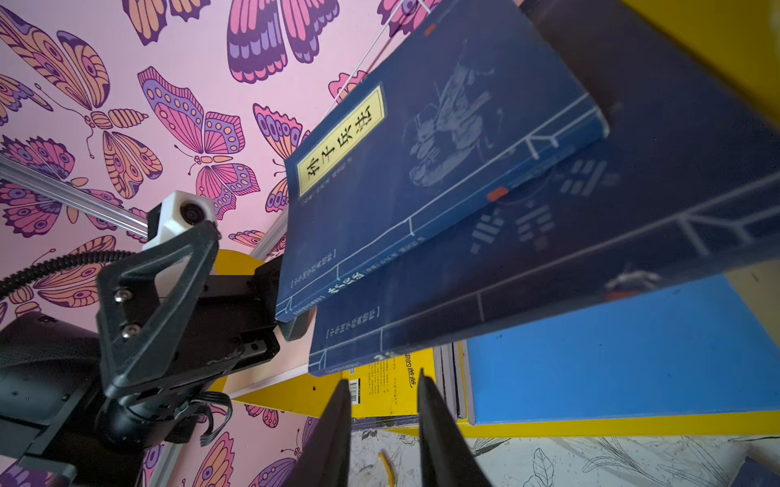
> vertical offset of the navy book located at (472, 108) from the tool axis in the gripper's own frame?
8.2 centimeters up.
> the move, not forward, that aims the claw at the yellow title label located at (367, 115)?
1.2 centimeters to the left, 7.6 centimeters up.
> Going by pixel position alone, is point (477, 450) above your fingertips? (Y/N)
N.
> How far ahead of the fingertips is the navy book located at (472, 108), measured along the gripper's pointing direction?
5.5 centimeters.
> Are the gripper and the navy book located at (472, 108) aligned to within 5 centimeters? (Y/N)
N.
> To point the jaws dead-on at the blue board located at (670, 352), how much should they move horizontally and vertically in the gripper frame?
26.0 centimeters to the right, 11.0 centimeters down.
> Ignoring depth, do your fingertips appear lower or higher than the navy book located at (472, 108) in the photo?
Lower.
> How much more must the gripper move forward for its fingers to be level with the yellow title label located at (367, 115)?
11.6 centimeters.
